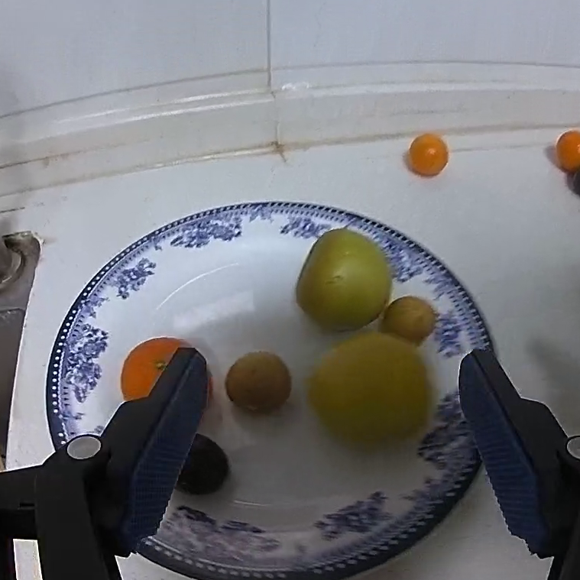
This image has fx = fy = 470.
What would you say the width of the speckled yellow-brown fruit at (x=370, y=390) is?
Roughly 4.8 centimeters
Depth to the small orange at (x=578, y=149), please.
Roughly 34.8 centimeters
